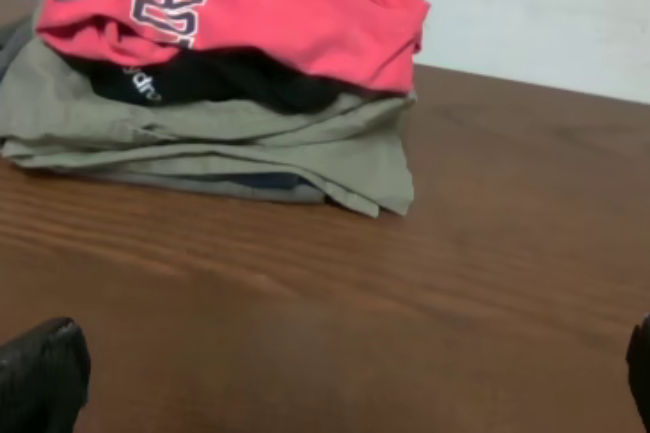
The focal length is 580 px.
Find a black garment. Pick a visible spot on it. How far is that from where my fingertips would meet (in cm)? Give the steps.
Where the fingertips would meet: pixel (355, 345), depth ≈ 9.5 cm
Black garment: pixel (221, 75), depth ≈ 36.5 cm
Ahead = object depth - fingertip depth = 36.5 - 9.5 = 27.0 cm
Right of the fingertips ≈ -8.8 cm
Down from the fingertips ≈ -7.5 cm
Total distance = sqrt(ahead^2 + right^2 + down^2) = sqrt(27.0^2 + (-8.8)^2 + (-7.5)^2) = 29.4 cm
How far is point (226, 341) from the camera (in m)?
0.292
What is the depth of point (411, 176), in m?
0.416
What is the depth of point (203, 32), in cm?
34.8
